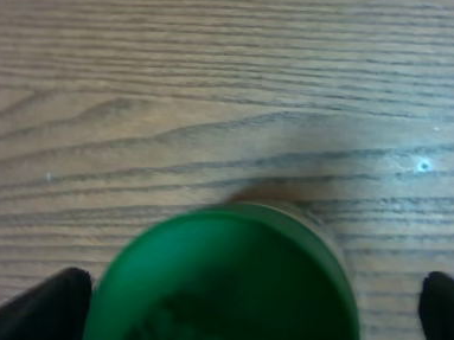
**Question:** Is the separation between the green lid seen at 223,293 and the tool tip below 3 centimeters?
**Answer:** Yep

